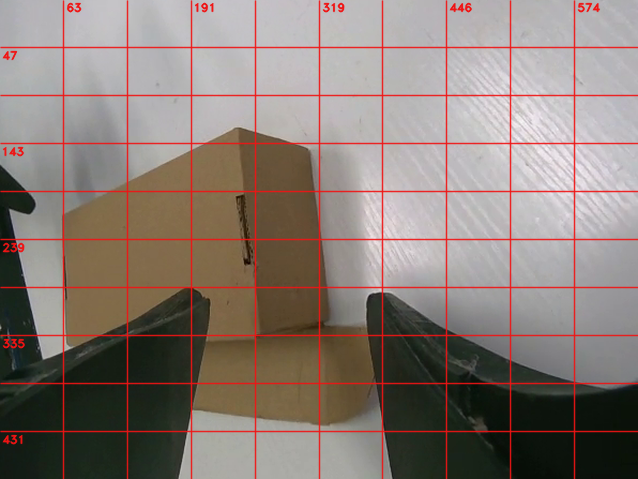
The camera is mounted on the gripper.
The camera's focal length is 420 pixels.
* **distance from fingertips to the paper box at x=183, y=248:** 7.9 cm.
